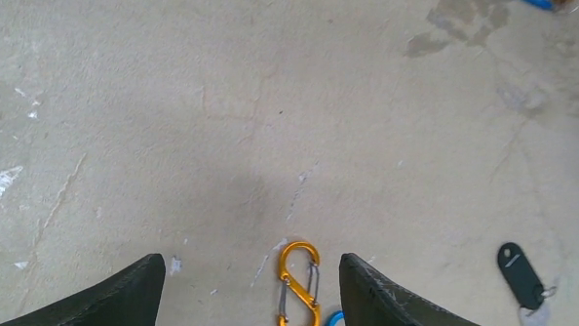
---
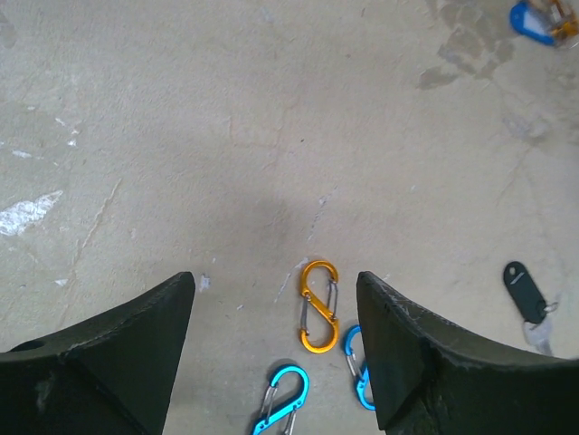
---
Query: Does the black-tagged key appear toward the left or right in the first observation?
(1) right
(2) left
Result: 1
